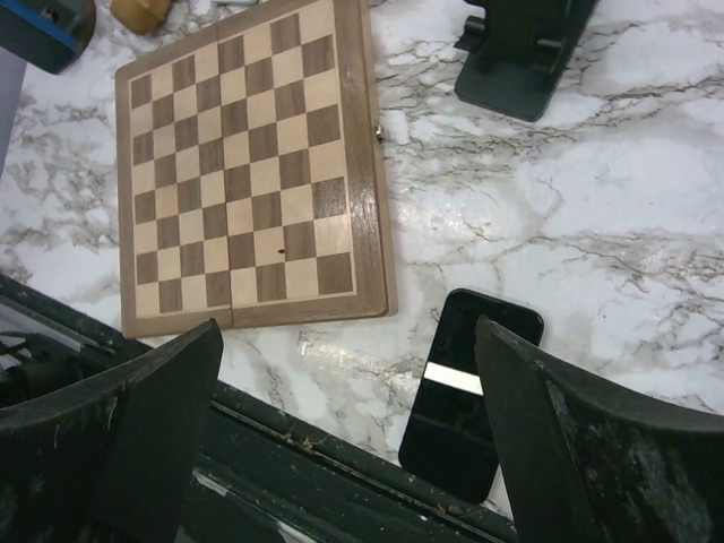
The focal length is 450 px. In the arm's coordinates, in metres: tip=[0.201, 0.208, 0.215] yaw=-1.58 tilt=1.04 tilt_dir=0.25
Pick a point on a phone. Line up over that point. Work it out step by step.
Phone: at (448, 447)
Where the gripper would land: (464, 327)
Gap right in the picture ≈ -0.015 m
Gap up in the picture ≈ -0.088 m
Picture right, in the arm's axes = (cos(yaw), sin(yaw)) = (cos(-1.58), sin(-1.58)) = (-0.009, -1.000)
Picture up, in the arm's axes = (-sin(yaw), cos(yaw)) = (1.000, -0.009)
Move = gap right · picture right + gap up · picture up = -0.015 · (-0.009, -1.000) + (-0.088) · (1.000, -0.009) = (-0.088, 0.016) m
New position = tip + move = (0.201, 0.208) + (-0.088, 0.016) = (0.113, 0.224) m
Distance to move = √((-0.088)² + 0.016²) = 0.089 m
Lined up already (within 0.02 m)? 0.089 ≥ 0.02, so no
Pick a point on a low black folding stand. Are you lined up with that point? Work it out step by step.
Low black folding stand: at (522, 45)
Where the gripper would land: (464, 327)
Gap right in the picture ≈ 0.052 m
Gap up in the picture ≈ 0.185 m
Picture right, in the arm's axes = (cos(yaw), sin(yaw)) = (cos(-1.58), sin(-1.58)) = (-0.009, -1.000)
Picture up, in the arm's axes = (-sin(yaw), cos(yaw)) = (1.000, -0.009)
Move = gap right · picture right + gap up · picture up = 0.052 · (-0.009, -1.000) + 0.185 · (1.000, -0.009) = (0.185, -0.054) m
New position = tip + move = (0.201, 0.208) + (0.185, -0.054) = (0.386, 0.154) m
Distance to move = √(0.185² + (-0.054)²) = 0.193 m
Lined up (within 0.02 m)? 0.193 ≥ 0.02, so no
